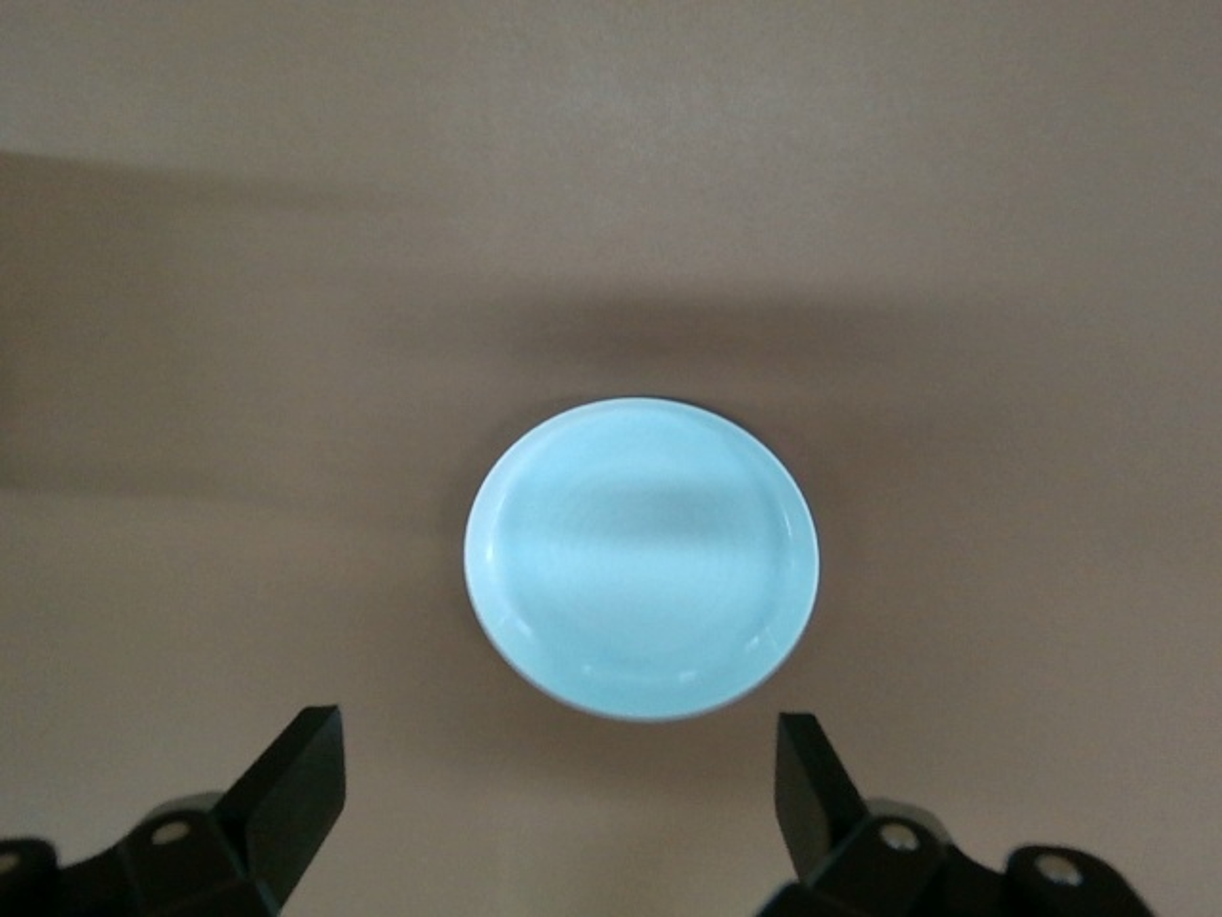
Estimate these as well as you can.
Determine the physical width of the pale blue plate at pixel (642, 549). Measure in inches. Roughly 7.2 in.
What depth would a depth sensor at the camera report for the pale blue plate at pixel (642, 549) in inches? Roughly 15.3 in.
